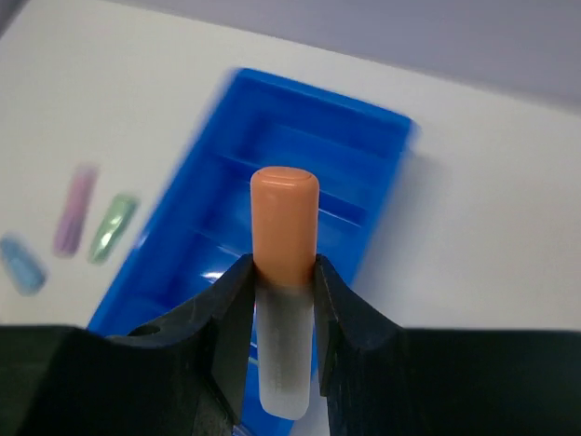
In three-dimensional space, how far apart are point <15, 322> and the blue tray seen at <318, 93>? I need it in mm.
About 425 mm, straight-line.

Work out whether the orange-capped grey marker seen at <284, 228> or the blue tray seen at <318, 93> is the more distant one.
Farther: the blue tray

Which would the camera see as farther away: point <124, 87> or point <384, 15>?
Point <124, 87> sits farther back.

